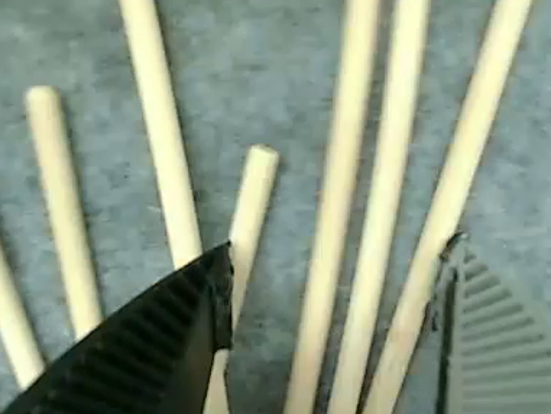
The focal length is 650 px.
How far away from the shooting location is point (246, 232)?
0.423ft

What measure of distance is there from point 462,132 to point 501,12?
0.071 ft

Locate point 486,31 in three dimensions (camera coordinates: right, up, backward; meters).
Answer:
(0.037, 0.031, -0.113)

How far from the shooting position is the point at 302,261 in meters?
0.132

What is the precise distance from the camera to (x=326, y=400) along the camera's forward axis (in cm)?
14.5

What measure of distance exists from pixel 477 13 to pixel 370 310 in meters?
0.059

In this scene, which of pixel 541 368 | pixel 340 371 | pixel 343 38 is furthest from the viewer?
pixel 340 371

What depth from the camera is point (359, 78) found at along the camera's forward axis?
0.111 m

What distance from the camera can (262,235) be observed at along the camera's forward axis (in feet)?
0.427

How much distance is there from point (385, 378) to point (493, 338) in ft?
0.145

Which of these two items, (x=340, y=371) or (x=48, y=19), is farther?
(x=340, y=371)

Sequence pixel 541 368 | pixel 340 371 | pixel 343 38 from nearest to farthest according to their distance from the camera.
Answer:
pixel 541 368 → pixel 343 38 → pixel 340 371

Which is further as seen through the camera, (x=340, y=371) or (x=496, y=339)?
(x=340, y=371)

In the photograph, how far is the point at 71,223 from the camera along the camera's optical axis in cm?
12.9

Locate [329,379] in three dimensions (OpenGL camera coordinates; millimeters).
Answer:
(11, -37, -143)

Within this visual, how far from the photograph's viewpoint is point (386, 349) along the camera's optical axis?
0.447 ft

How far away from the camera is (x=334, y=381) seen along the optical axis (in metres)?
0.139

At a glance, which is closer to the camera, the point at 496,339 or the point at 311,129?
the point at 496,339

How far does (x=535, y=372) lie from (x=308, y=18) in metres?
0.067

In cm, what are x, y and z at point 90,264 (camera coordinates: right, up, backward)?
(-3.8, -1.2, -13.4)

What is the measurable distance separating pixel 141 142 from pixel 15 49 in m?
0.028

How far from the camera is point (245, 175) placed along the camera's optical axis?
0.404ft
